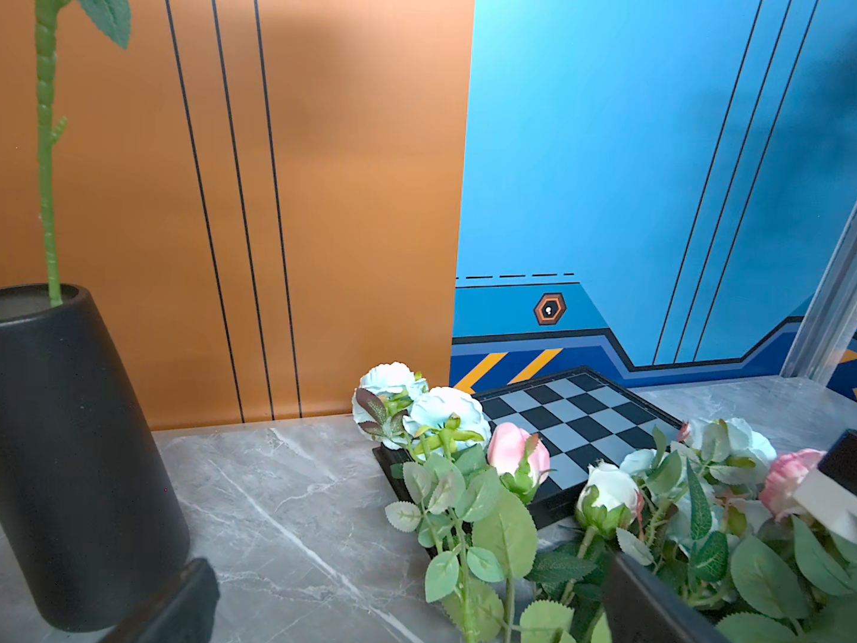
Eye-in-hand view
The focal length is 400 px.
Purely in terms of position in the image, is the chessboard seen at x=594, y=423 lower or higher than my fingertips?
Higher
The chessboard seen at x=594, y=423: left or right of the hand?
Right
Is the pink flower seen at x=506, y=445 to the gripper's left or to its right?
Right
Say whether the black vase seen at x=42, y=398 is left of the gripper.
Yes
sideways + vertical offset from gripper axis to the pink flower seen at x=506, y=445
7.7 centimeters right / 12.8 centimeters down
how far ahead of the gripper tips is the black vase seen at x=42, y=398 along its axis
12.1 centimeters
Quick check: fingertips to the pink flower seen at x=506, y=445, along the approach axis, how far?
20.1 centimeters
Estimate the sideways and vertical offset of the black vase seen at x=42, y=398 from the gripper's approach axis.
20.2 centimeters left / 3.2 centimeters down
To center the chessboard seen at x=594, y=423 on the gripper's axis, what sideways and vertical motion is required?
20.0 centimeters right / 17.9 centimeters down
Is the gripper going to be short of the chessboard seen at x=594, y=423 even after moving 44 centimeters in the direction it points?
No
